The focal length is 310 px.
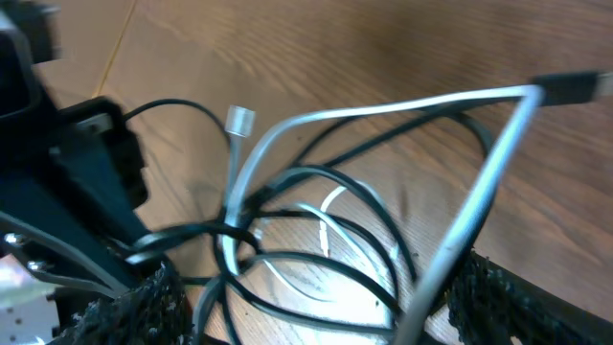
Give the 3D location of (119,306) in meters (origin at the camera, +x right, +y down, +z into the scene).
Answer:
(-0.041, 0.030, 0.069)

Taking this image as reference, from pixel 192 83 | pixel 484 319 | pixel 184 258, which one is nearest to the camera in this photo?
pixel 484 319

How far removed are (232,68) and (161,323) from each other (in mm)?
493

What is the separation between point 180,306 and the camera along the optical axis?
9.5cm

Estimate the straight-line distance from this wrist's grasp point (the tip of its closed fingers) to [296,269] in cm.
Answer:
31.9

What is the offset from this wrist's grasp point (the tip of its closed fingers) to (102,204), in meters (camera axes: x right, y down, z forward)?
(-0.086, -0.020, 0.038)

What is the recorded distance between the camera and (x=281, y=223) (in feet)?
1.39

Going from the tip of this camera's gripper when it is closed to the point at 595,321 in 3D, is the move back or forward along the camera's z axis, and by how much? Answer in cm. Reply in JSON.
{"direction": "back", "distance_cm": 3.9}

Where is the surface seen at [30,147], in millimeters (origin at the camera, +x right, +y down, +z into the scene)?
(-122, -11, 137)

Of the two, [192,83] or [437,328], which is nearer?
[437,328]

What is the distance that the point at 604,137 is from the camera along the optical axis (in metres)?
0.25

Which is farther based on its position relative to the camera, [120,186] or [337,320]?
[337,320]

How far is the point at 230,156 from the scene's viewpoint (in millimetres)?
493

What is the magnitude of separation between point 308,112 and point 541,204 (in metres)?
0.27

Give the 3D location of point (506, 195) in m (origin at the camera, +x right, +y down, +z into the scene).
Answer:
(0.187, 0.022, 0.284)

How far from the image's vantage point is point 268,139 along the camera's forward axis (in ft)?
1.45

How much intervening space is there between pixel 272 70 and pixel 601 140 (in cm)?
38.5

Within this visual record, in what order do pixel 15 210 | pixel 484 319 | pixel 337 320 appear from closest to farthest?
1. pixel 484 319
2. pixel 15 210
3. pixel 337 320

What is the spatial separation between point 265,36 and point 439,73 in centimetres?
27.7

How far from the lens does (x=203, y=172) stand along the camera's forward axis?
528 millimetres

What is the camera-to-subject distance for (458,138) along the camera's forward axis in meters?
0.31

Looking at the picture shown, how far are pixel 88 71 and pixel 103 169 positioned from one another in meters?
0.80

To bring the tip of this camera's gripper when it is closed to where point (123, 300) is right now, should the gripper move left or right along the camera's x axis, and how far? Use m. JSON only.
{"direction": "left", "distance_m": 0.041}

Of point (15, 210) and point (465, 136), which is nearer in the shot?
point (15, 210)

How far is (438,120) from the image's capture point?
12.86 inches

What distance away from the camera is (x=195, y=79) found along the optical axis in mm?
575

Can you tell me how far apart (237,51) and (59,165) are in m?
0.43
